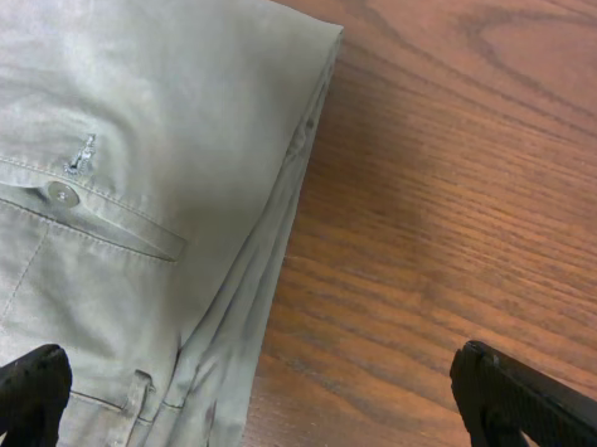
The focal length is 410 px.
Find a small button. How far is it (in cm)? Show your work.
Location: (62, 194)
Endpoints: (48, 188), (79, 203)
Apparent size = sqrt((79 - 48)^2 + (203 - 188)^2) = 34 px
Real size ≈ 1.6 cm
Distance from the camera = focal length * real size / apparent size = 410 * 1.6 / 34 = 19.3 cm
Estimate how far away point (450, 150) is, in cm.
24.9
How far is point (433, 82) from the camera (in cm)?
26.0
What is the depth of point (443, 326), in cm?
22.3
